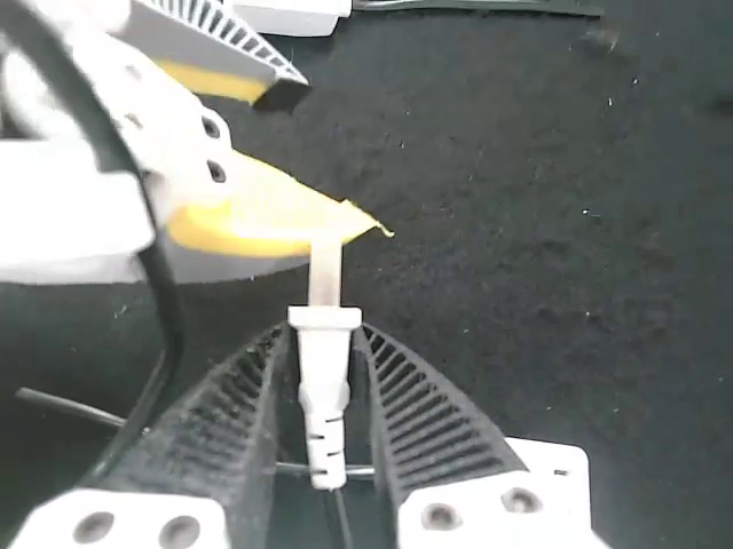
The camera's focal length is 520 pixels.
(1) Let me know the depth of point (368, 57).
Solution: 24.0 cm
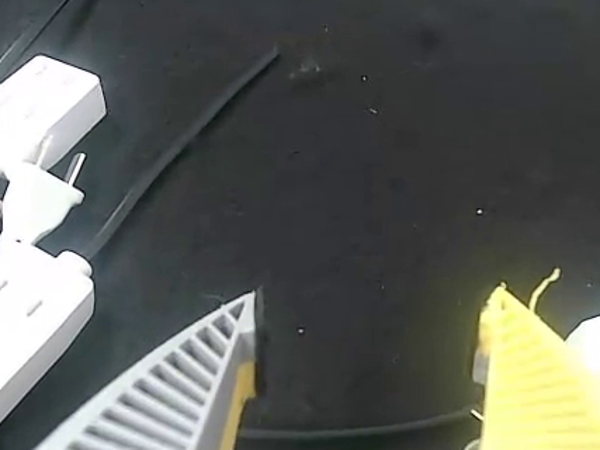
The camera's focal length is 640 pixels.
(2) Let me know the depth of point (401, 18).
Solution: 30.0 cm
